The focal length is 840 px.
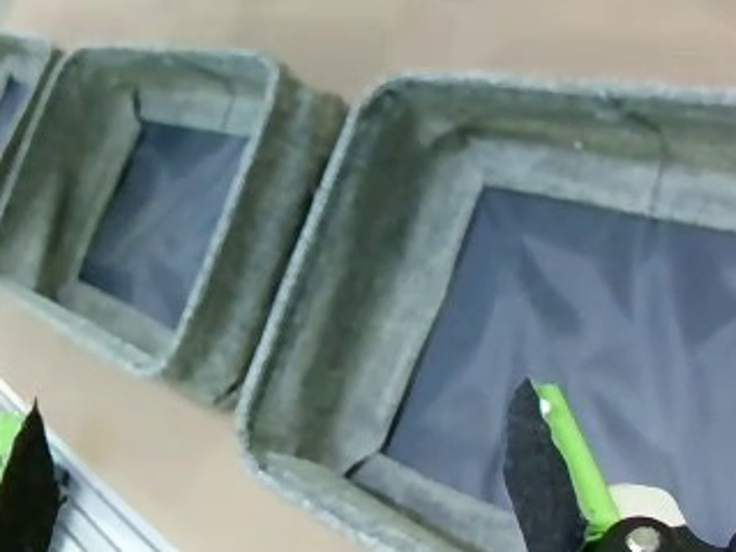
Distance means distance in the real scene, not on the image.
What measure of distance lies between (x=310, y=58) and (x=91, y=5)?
403 millimetres

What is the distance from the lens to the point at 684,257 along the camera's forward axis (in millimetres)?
394

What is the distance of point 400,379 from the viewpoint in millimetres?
469

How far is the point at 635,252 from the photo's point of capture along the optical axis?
1.349ft

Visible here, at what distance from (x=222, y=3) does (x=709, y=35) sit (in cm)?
44.9

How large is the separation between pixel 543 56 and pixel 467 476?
0.25m

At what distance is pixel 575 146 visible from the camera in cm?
43.9

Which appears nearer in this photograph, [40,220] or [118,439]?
[118,439]

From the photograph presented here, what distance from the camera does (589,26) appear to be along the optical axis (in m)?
0.48

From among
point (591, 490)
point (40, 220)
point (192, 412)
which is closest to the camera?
point (591, 490)

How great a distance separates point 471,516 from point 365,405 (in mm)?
90

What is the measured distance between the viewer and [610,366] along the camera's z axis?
0.40 metres

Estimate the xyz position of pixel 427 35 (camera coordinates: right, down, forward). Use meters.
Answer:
(0.043, -0.160, 0.554)

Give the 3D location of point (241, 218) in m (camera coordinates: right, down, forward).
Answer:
(-0.076, -0.034, 0.503)

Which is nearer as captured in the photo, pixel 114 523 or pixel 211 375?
pixel 211 375

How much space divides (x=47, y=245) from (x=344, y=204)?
14.31 inches

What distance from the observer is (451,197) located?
483 millimetres

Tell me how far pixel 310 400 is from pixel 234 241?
0.363ft

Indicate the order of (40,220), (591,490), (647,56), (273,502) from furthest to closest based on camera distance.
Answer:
(40,220)
(273,502)
(647,56)
(591,490)

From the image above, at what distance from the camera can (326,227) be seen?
44.5 cm

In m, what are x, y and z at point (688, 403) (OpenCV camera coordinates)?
(0.150, 0.060, 0.372)

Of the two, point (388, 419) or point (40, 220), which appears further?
point (40, 220)

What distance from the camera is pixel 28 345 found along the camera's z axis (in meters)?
0.74
